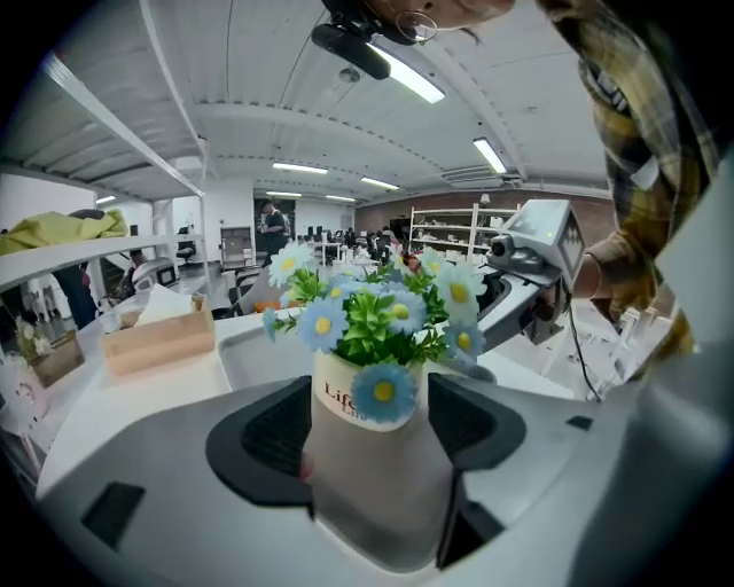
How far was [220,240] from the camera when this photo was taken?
147.83 inches

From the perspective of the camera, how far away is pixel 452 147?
8.250 feet

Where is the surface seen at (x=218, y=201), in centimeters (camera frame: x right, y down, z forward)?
(-405.7, -242.0, 342.4)

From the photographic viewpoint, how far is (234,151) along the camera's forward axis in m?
2.458

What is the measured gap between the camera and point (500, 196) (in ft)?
10.830

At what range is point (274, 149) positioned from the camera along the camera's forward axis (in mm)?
2719

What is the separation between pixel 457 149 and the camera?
2.556 m

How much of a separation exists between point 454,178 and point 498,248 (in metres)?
4.679

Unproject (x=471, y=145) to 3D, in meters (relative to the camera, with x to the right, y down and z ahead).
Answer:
(1.799, -2.625, 2.279)

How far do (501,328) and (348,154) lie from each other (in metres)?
4.360

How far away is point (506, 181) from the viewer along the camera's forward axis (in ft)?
9.311

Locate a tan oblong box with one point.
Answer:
(161, 338)

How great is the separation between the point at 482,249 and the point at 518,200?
4.920ft

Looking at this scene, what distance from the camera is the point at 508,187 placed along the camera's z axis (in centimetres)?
305.4
